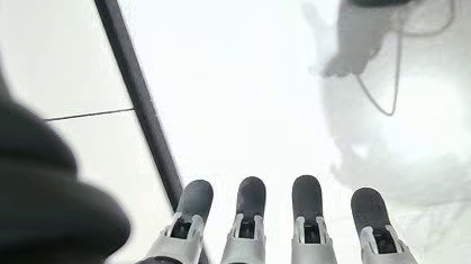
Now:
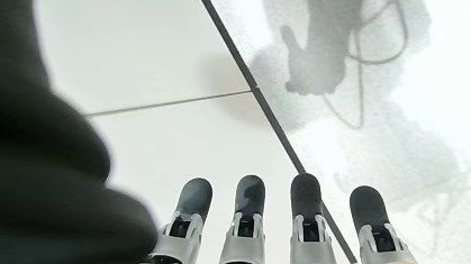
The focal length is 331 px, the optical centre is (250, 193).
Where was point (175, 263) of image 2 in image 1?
on the gripper
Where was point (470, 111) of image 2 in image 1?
[327, 183]
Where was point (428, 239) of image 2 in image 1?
out of view
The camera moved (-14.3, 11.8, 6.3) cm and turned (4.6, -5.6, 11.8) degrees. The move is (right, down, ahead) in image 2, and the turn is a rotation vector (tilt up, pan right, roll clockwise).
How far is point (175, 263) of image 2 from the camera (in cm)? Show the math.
Same point in image 1: it moves with the camera, so can't triangulate
Depth ~ 9.4 cm
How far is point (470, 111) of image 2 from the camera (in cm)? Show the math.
Same point in image 1: (327, 183)
Lens distortion: small
With the camera's turn undone = (327, 183) rotated by (-4.6, 5.6, -11.8) degrees = (361, 190)
Shift in x = 361 - 470 = -109 px
Pixels from centre = 361 - 250 = 111 px
Depth = (focal length * move right - pixels from centre * move ahead) / shift = (331 * (-14.3) - 111 * 6.3) / (-109) = (-4733.3 - 699.3) / (-109) = -5432.6 / (-109) = 49.8 cm
